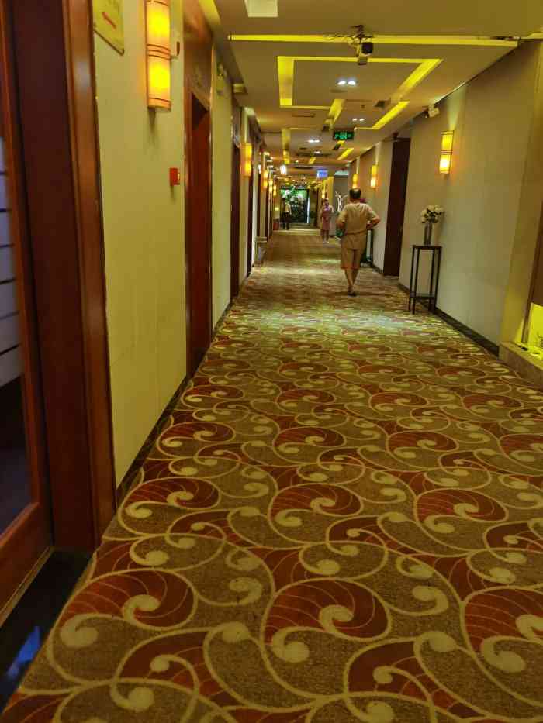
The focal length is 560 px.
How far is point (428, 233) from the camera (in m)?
7.54
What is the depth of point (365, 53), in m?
4.96
